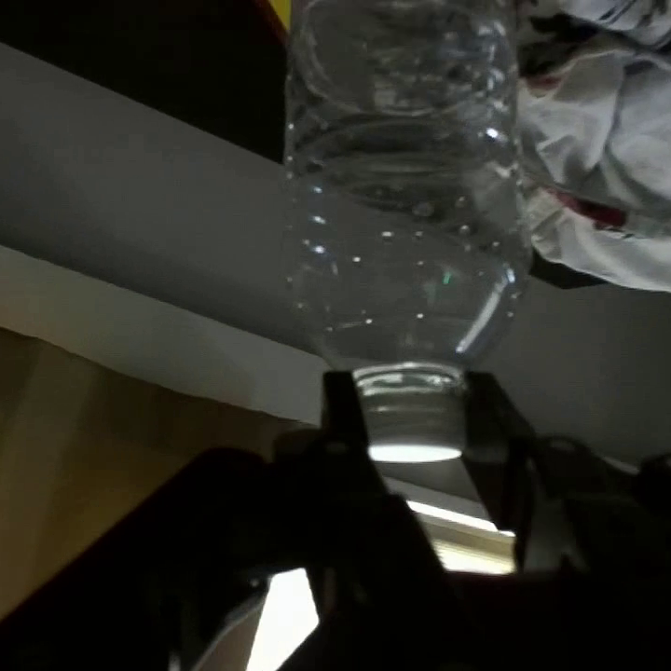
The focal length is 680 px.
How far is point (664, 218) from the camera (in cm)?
46.4
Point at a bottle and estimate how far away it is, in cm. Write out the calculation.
Location: (403, 248)
Endpoints: (286, 230), (522, 230)
Size in pixels = 522 - 286 = 236 px
Real size ≈ 5.4 cm
Distance = focal length × real size / size in pixels = 680 × 5.4 / 236 = 15.6 cm
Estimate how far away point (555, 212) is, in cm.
54.4
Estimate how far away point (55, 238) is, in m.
0.88
